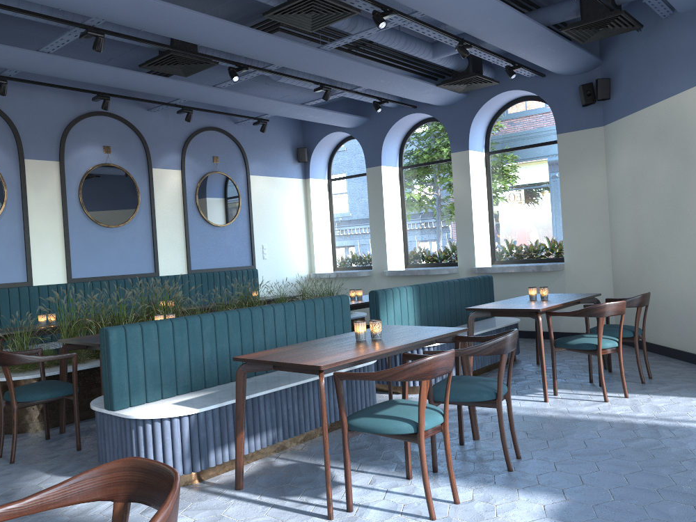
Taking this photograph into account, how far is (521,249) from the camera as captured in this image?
8.95 metres

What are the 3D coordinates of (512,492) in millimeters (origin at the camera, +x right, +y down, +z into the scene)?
(862, 1212, 3237)

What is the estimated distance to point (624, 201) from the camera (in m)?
7.25

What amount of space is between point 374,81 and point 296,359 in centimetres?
507

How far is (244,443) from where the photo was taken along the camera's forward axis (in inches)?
153

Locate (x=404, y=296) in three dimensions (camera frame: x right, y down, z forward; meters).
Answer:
(0.54, 0.34, 5.92)

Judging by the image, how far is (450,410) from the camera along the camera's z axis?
16.2 feet

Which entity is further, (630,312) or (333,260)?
(333,260)

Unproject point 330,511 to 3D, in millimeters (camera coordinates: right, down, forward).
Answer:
(-87, 1228, 3033)

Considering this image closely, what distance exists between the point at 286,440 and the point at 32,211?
16.6 feet

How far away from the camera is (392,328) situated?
4.38 m

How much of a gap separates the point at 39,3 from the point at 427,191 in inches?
248

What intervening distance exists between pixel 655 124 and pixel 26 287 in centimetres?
732

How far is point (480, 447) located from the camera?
3.99 meters

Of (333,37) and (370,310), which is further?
(333,37)

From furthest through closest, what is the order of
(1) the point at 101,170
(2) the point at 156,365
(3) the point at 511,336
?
1. (1) the point at 101,170
2. (2) the point at 156,365
3. (3) the point at 511,336

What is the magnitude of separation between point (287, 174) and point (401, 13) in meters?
5.34

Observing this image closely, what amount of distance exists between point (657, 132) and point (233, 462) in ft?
17.9

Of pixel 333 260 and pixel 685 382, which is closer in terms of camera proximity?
pixel 685 382

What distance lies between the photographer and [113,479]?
65.4 inches

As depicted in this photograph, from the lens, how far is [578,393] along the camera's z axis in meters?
5.23

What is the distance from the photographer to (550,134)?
28.2ft

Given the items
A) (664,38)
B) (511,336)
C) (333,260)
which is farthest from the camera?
(333,260)
